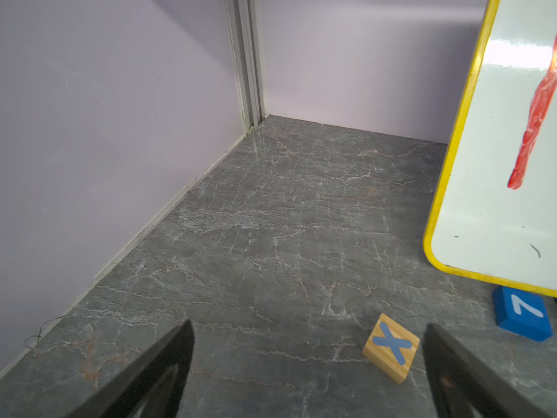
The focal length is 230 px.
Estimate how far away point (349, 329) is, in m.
0.187
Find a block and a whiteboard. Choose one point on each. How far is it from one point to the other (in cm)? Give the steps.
Block: pixel (392, 344), depth ≈ 16.7 cm
Whiteboard: pixel (538, 234), depth ≈ 18.0 cm
Offset across the image ≈ 13.8 cm
Depth offset = 18.0 - 16.7 = 1.3 cm
Straight-line distance = sqrt(offset across the image^2 + depth offset^2) = sqrt(13.8^2 + 1.3^2) = 13.9 cm
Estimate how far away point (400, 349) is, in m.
0.165
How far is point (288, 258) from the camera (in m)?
0.234
